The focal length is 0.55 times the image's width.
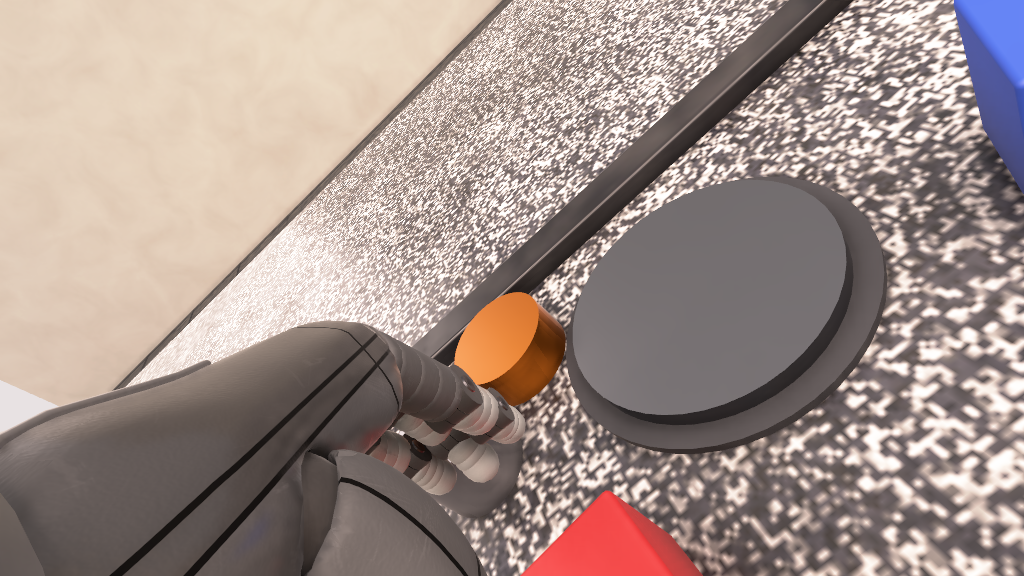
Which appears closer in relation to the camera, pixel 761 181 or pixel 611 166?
pixel 761 181

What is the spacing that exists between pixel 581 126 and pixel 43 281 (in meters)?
5.61

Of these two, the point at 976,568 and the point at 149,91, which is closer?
the point at 976,568

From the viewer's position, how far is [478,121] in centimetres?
53.5

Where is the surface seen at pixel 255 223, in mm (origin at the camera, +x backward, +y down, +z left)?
(-4798, -542, 2154)

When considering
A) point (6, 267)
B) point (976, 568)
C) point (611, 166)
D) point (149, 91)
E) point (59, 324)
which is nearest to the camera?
point (976, 568)

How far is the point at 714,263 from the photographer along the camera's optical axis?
0.745 ft

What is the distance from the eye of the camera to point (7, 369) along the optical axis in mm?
4787

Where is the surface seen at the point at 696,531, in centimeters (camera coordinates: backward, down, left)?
(-18.1, 7.7, -5.9)

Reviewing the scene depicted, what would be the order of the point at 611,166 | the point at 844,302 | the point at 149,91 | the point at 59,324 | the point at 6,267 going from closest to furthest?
the point at 844,302 < the point at 611,166 < the point at 149,91 < the point at 6,267 < the point at 59,324

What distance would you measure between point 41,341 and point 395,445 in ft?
19.77

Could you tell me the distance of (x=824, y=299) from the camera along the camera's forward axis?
0.614 ft

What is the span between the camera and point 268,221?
189.81 inches

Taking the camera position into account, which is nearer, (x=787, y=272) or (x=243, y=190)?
(x=787, y=272)

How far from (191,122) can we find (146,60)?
480 mm

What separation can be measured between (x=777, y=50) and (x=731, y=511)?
230 mm

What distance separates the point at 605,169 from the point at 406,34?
462.4 cm

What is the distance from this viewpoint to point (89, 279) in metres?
4.63

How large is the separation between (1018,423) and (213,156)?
200.05 inches

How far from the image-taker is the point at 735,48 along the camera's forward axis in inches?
13.04

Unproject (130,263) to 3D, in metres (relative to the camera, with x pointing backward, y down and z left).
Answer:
(-4.665, -0.200, 3.115)

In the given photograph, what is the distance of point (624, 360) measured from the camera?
0.23 meters

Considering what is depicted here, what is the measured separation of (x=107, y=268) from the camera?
15.198ft
